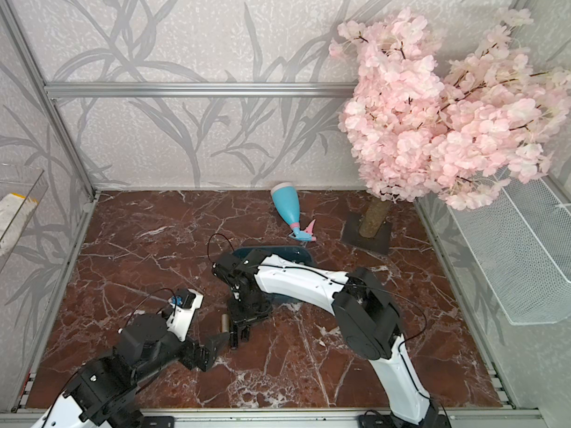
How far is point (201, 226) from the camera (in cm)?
113.1
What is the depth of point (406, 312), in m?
0.939
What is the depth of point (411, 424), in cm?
63.8
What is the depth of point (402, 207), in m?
1.189
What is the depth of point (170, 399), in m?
0.803
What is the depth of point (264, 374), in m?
0.834
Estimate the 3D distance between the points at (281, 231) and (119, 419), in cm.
68.0
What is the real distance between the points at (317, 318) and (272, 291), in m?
0.323
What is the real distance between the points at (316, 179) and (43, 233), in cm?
90.6
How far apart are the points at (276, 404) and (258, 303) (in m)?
0.243
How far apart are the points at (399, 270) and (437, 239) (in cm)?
24.6
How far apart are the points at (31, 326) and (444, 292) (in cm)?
115.0
